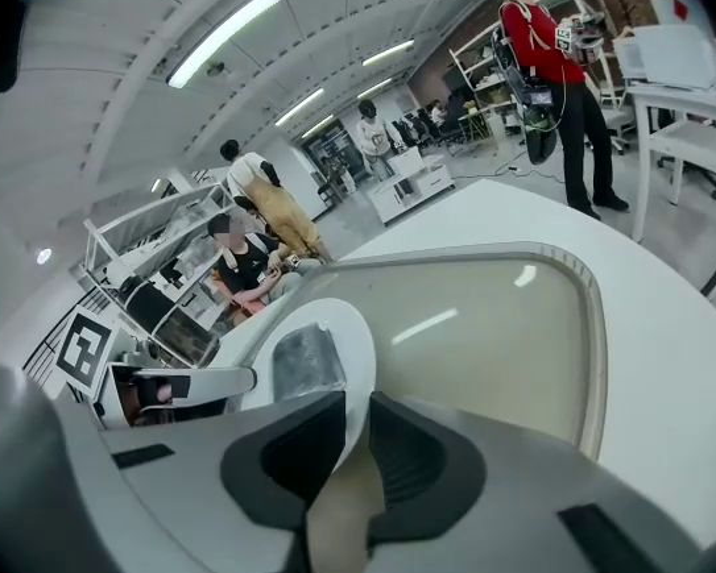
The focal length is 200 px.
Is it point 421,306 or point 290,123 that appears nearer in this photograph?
point 421,306

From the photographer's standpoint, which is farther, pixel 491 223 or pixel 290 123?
pixel 290 123

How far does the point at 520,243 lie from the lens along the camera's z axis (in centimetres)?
13.4

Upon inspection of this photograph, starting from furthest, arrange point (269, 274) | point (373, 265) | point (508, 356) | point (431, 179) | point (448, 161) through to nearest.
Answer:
point (448, 161), point (431, 179), point (269, 274), point (373, 265), point (508, 356)

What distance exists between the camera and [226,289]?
1.607 m

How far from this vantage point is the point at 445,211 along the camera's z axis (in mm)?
251

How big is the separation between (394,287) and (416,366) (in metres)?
0.086

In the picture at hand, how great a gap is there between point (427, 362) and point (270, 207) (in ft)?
6.641

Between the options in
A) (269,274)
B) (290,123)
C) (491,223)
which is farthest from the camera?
(290,123)

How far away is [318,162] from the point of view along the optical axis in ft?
15.962

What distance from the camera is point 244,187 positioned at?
168.0 centimetres

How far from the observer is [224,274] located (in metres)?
1.291

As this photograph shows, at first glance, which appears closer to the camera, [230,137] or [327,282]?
[327,282]

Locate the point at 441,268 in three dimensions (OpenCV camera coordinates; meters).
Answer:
(0.074, -0.017, 0.171)

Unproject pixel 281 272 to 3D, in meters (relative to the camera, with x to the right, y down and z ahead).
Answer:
(-0.534, -0.104, 1.342)

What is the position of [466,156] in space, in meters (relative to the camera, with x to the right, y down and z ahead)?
(1.800, -2.209, 2.777)

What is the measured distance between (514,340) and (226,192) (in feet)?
11.135

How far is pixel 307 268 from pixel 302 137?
502.7 cm

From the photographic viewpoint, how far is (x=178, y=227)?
1.774 m

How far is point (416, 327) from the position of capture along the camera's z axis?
0.141 m

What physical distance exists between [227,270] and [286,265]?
1.435ft

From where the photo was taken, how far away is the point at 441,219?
23.9 cm

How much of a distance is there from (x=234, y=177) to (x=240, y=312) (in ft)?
4.354
